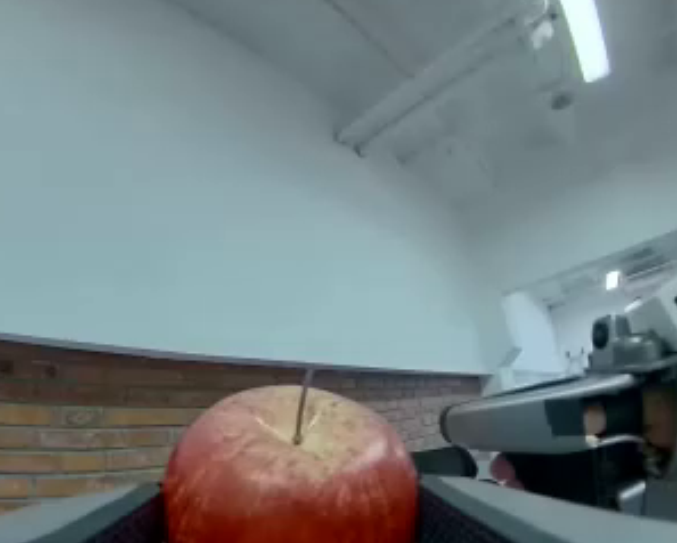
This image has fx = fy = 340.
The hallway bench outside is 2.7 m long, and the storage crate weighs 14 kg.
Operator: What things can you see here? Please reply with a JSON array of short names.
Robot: ["apple", "brick wall", "white wall panel", "ceiling light", "ceiling pipes", "gripper fingers", "grey and black equipment"]
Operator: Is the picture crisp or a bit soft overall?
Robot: A bit soft
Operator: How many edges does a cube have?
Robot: A cube has twelve edges.
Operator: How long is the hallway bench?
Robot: 2.7 m
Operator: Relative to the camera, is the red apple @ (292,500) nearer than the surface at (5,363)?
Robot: Yes
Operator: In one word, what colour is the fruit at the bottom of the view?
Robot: Red
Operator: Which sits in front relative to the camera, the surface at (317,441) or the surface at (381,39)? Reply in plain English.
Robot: It looks like the surface at (317,441) is nearer.
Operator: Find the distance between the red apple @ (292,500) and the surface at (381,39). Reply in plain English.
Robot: ~237.3 cm
